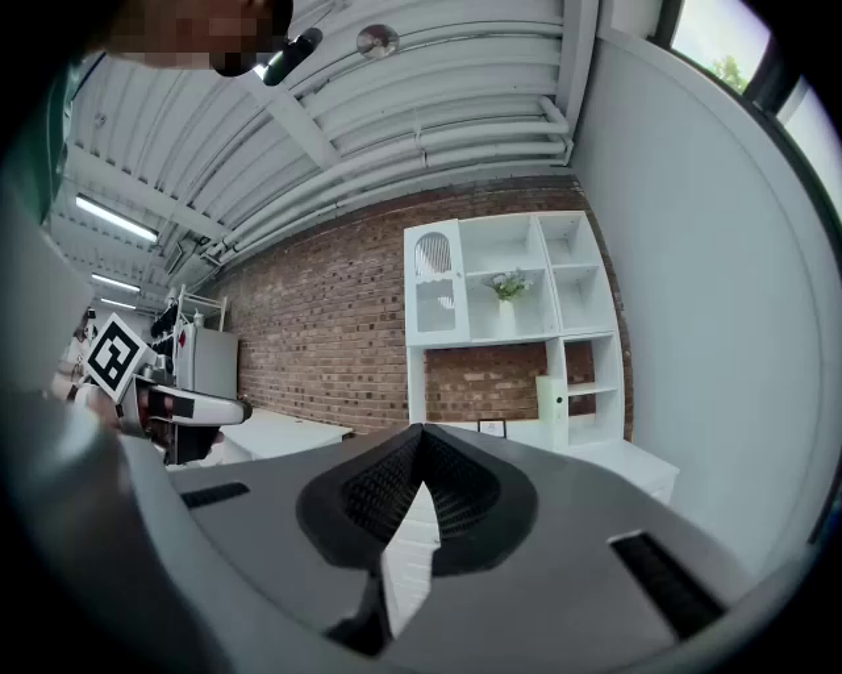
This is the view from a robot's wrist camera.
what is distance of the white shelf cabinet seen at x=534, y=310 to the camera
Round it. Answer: Roughly 106 centimetres from the viewpoint.
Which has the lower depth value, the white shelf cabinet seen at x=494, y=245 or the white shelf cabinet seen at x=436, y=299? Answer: Going with the white shelf cabinet seen at x=436, y=299.
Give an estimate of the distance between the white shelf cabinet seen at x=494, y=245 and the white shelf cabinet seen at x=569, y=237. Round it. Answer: I get 51 centimetres.
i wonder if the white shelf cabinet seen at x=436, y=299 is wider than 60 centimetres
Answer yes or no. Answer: no
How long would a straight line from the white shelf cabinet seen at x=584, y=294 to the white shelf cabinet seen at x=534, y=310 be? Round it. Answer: Around 32 centimetres, point to point.
